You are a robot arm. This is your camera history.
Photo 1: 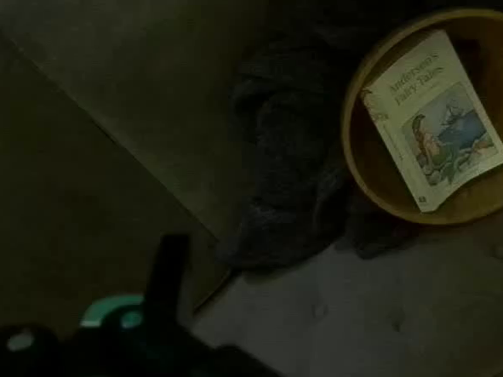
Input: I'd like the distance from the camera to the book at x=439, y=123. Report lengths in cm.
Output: 80.3 cm
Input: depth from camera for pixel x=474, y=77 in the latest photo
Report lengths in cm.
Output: 84.4 cm
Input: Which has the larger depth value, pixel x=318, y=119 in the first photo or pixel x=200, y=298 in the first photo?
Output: pixel x=200, y=298 in the first photo
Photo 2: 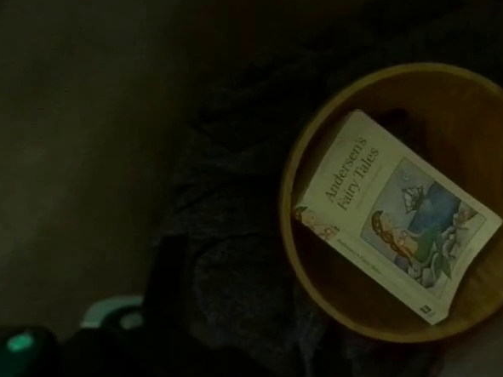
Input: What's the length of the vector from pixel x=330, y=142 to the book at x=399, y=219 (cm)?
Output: 10.8 cm
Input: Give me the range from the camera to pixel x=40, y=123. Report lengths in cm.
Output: 69.9 cm
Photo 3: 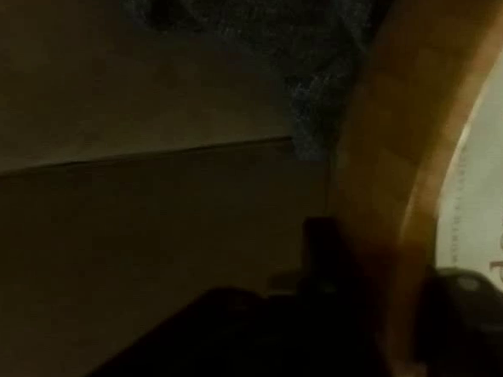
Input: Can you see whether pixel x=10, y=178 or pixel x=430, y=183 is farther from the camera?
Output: pixel x=10, y=178
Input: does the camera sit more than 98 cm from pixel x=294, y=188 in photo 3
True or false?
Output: false
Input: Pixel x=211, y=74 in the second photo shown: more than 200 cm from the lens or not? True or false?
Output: false
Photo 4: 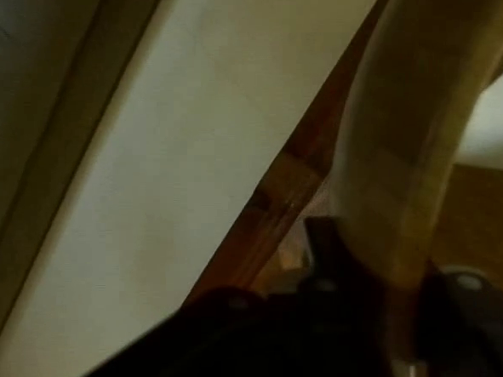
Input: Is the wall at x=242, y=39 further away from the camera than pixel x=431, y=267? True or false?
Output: true
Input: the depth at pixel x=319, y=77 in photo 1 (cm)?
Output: 79.6 cm
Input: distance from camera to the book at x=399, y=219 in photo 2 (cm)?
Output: 64.7 cm
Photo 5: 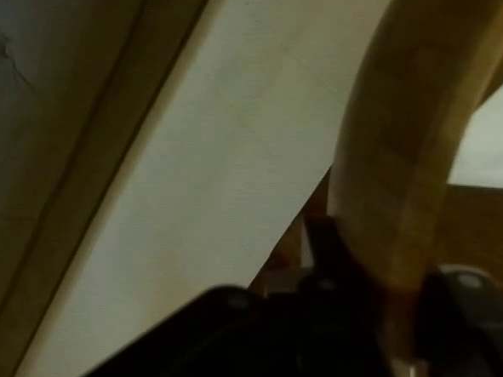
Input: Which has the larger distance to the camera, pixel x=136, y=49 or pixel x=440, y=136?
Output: pixel x=136, y=49
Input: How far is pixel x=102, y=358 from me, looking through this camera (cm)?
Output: 75.2 cm
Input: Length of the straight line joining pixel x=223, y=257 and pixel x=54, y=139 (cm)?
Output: 23.4 cm
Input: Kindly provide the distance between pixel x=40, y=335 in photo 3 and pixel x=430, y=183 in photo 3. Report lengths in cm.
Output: 66.2 cm
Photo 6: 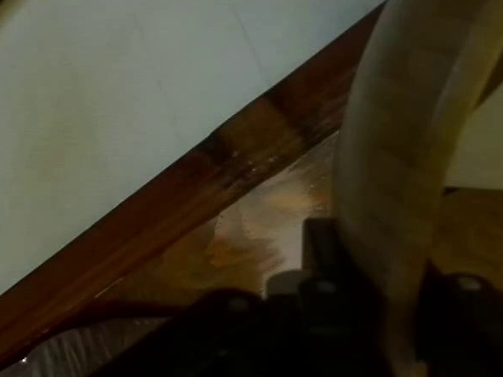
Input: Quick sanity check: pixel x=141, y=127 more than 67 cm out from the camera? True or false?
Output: false
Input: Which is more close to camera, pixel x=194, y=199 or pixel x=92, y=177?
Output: pixel x=194, y=199
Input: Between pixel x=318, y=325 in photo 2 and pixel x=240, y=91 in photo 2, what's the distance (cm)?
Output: 25.8 cm
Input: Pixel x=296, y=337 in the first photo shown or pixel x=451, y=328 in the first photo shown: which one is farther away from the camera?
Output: pixel x=296, y=337 in the first photo shown
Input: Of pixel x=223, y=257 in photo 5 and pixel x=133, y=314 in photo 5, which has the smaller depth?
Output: pixel x=223, y=257 in photo 5
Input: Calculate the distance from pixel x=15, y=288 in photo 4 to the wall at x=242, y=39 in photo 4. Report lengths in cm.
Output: 51.6 cm
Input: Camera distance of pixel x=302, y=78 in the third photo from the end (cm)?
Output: 56.2 cm
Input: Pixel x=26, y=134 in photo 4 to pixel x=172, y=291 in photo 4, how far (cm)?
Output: 25.1 cm
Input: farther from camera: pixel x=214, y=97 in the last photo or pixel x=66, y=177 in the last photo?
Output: pixel x=66, y=177 in the last photo
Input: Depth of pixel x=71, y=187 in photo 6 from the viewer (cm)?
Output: 53.3 cm
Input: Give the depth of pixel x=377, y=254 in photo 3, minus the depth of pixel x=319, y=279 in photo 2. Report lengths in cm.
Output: -51.1 cm
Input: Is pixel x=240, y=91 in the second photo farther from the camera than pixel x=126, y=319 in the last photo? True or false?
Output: true
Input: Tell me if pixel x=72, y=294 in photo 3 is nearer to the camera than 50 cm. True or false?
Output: false
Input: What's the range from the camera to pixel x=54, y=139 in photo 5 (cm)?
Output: 67.7 cm
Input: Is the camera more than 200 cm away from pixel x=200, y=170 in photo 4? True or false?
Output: false
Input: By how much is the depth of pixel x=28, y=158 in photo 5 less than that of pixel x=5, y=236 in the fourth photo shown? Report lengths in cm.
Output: 13.2 cm
